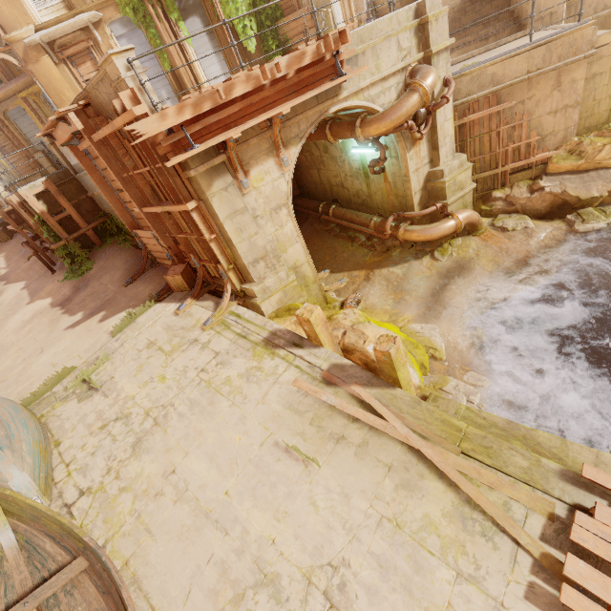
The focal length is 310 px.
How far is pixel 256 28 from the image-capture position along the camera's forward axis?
14641 millimetres

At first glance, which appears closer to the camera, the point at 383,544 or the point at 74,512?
the point at 383,544

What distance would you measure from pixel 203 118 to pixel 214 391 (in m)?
5.53

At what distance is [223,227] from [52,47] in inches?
546

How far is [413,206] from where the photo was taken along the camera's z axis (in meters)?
9.94

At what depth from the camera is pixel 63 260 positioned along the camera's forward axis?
41.0 feet

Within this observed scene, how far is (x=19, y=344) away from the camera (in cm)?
983

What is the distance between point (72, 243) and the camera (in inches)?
451

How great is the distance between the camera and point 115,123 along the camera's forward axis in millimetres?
6230

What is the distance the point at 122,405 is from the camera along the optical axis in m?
6.81

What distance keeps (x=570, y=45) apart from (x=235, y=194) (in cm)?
994

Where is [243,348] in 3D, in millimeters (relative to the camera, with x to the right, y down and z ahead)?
(-1442, 1018, 7156)

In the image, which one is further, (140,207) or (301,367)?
(140,207)

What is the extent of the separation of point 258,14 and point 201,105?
13525mm

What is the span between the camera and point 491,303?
8805 mm

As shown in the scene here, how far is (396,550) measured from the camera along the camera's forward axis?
162 inches

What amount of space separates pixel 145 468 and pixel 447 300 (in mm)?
8554

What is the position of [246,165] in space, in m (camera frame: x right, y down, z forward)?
(-1.35, -3.21, 7.02)

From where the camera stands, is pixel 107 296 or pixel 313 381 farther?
pixel 107 296

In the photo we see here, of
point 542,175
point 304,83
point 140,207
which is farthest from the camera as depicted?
point 542,175

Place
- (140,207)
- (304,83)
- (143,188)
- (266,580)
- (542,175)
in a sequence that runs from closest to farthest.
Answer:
1. (266,580)
2. (304,83)
3. (143,188)
4. (140,207)
5. (542,175)

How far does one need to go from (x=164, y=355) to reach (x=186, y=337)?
67 centimetres

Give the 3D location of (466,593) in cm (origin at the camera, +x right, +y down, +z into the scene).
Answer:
(196, 350, 371)
